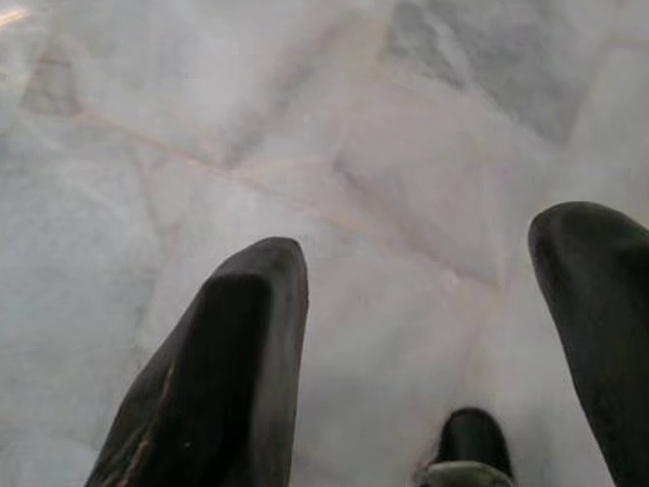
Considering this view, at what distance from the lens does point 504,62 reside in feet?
2.111

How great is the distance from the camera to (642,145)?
0.610 meters

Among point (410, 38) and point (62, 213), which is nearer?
point (410, 38)

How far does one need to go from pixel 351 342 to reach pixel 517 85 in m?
0.356

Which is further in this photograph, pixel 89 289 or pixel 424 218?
pixel 89 289

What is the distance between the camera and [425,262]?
0.644 m

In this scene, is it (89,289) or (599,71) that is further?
(89,289)

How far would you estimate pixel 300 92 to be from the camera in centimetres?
69.9

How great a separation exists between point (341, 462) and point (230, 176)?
36.6cm

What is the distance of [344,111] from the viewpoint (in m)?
0.684

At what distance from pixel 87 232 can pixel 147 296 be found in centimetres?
12.5

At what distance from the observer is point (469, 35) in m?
0.656

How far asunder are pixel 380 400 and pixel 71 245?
45.7 centimetres

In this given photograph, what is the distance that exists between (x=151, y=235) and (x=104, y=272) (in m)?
0.081

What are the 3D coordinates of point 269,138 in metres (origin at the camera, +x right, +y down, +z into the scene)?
(-0.068, -0.130, 0.706)

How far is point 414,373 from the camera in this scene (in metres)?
0.641

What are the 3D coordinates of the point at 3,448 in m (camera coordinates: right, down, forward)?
(-0.427, 0.273, 0.788)

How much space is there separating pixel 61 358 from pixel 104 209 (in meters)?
0.204

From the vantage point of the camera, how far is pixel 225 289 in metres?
0.073

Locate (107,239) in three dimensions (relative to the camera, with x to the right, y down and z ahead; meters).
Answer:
(-0.283, -0.005, 0.759)

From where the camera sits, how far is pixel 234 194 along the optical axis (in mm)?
711
